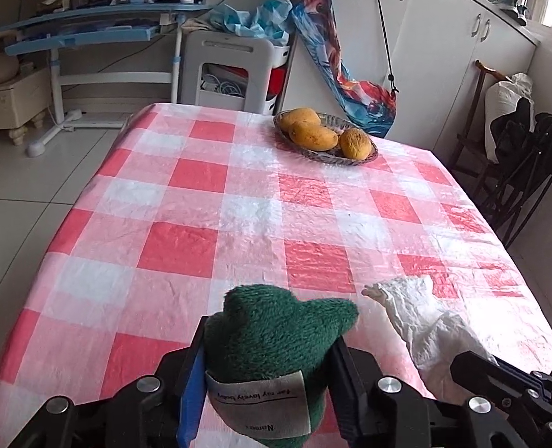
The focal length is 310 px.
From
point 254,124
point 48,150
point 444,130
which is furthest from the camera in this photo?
point 444,130

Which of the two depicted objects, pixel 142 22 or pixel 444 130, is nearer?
pixel 142 22

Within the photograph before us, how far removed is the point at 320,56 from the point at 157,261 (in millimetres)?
1102

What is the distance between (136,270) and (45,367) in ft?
0.317

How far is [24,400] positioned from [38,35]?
1170 mm

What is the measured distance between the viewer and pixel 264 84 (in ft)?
3.569

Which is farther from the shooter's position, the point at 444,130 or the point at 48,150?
the point at 444,130

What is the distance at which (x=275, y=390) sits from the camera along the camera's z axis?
0.283ft

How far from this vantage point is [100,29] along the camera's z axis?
714 mm

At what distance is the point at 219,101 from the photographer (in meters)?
1.177

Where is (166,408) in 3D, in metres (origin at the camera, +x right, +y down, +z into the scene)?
(-0.028, 0.047, 0.067)

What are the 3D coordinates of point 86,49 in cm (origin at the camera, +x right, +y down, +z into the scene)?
(-87.8, -85.1, 112.0)

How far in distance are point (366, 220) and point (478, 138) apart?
1.390 metres

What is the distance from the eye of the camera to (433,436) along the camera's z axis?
6.0 centimetres

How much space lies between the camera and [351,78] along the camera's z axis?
1142mm

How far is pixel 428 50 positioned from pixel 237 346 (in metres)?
1.433

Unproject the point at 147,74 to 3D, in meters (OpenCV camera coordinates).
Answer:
(-0.526, -0.634, 1.124)

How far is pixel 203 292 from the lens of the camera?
0.680 feet

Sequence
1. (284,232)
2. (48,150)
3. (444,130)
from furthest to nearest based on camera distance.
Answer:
(444,130) > (48,150) > (284,232)

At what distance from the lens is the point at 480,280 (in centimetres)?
27.9

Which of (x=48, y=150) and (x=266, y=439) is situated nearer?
(x=266, y=439)

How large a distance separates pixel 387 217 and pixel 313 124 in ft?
0.497

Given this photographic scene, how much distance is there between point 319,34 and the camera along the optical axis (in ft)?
3.315
